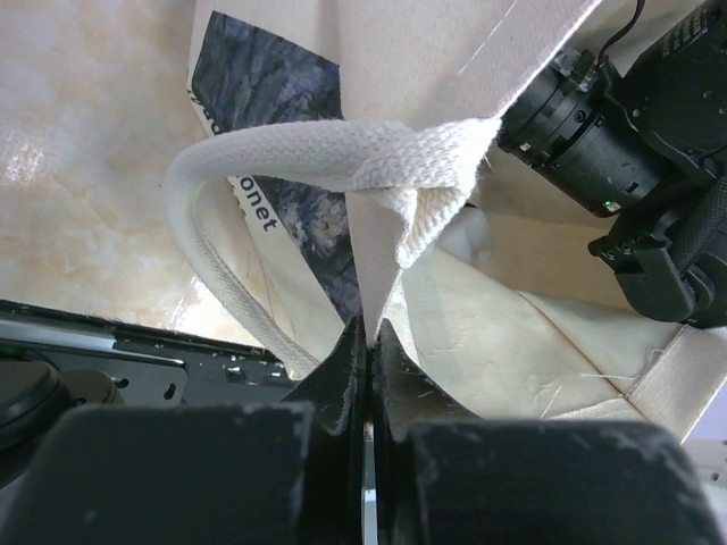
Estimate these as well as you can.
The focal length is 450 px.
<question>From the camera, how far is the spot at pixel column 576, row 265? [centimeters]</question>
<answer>34.8 centimeters.</answer>
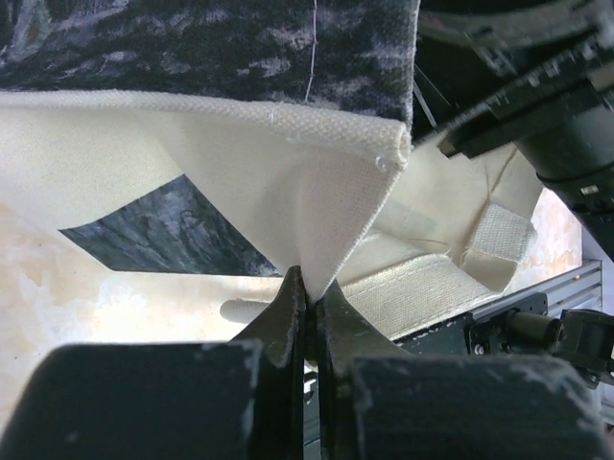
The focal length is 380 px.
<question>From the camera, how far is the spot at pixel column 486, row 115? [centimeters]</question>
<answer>16.5 centimeters.</answer>
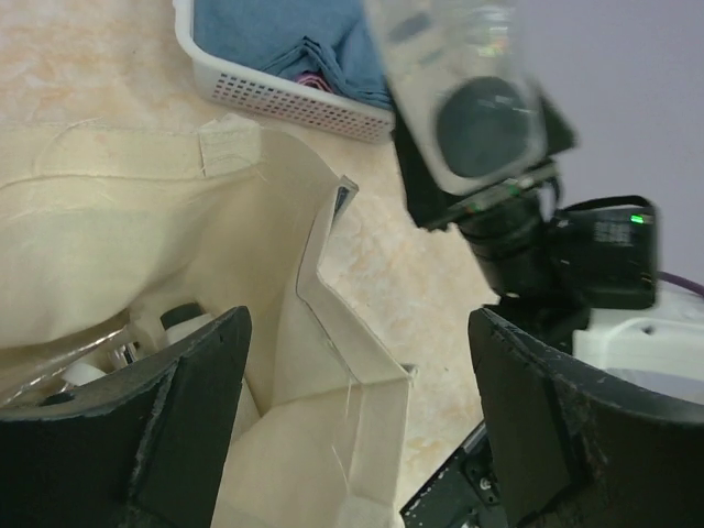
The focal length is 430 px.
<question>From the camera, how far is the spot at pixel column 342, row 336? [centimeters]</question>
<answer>23.3 centimeters.</answer>
